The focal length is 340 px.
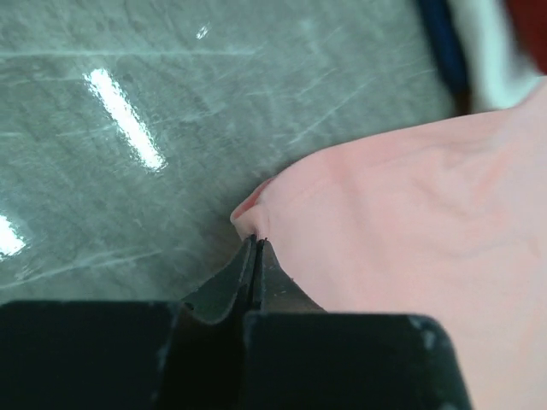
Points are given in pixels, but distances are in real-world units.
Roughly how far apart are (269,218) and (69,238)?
11.0 centimetres

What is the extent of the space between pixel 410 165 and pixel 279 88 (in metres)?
0.121

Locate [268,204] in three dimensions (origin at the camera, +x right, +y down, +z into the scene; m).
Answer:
(-0.002, -0.002, 0.211)

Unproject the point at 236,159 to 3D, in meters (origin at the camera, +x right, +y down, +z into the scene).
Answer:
(-0.022, -0.029, 0.203)

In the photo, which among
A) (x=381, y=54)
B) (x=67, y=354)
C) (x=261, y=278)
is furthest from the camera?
(x=381, y=54)

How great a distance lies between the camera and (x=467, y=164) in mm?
283

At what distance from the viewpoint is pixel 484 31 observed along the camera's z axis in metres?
0.234

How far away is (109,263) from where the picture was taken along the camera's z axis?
0.176m

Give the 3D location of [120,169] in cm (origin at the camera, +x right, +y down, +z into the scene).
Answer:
(-8.0, -2.0, 17.4)

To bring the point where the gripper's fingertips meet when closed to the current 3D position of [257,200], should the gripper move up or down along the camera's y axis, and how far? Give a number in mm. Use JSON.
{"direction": "up", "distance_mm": 22}

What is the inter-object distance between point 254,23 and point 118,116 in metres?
0.099

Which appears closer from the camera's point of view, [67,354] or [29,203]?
[67,354]

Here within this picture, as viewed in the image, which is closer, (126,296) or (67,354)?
(67,354)

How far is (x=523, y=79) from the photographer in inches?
10.28

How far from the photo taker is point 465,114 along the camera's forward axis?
0.994ft

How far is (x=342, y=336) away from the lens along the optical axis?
0.105ft

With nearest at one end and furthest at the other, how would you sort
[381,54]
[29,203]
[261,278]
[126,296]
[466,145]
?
1. [261,278]
2. [29,203]
3. [126,296]
4. [381,54]
5. [466,145]

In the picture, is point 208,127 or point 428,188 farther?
point 428,188

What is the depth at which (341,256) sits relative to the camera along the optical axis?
238mm

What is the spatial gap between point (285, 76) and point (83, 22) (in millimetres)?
114

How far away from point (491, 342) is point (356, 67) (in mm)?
291

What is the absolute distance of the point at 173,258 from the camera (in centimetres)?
19.1

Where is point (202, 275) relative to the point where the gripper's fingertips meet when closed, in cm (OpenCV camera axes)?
(-3.6, 2.3, 5.1)

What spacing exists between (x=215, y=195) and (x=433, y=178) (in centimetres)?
17.8

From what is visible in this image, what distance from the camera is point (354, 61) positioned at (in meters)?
0.239

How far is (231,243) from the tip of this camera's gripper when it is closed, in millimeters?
61

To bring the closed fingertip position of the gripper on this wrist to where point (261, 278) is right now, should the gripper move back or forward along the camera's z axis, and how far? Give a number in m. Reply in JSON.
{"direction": "back", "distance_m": 0.053}
